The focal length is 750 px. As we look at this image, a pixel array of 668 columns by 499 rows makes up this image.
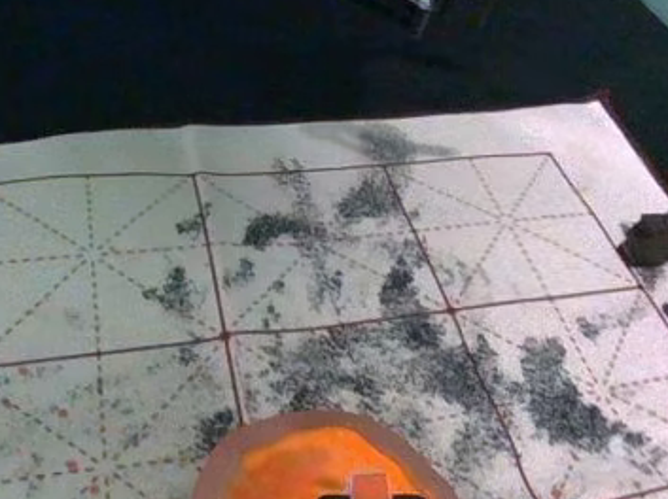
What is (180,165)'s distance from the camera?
369 millimetres

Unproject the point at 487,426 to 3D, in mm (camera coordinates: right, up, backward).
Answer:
(59, -68, -285)

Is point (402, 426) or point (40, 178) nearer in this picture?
point (402, 426)

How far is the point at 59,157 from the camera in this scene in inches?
14.26

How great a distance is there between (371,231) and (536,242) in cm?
8.1

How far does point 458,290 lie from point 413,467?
0.105 m

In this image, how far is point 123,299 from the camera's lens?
307mm

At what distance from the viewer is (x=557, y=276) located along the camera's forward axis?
1.141 ft

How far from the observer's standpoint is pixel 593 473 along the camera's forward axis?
10.80 inches

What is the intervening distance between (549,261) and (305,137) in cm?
14.2

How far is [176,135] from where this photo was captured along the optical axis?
38.6cm

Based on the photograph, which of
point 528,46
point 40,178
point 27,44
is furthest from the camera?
point 528,46

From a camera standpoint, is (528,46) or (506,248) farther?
(528,46)

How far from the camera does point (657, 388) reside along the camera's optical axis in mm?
307

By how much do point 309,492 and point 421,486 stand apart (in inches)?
1.46

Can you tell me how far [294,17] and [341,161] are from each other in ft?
0.469

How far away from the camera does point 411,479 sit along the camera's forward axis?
247mm

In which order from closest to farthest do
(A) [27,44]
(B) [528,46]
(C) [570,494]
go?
(C) [570,494], (A) [27,44], (B) [528,46]

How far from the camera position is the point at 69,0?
0.464 m

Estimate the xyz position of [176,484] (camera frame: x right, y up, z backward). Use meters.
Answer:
(-0.054, -0.081, -0.254)

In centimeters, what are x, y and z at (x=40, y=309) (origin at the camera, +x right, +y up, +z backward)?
(-11.7, -2.4, -29.8)

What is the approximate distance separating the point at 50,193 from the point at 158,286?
0.076m
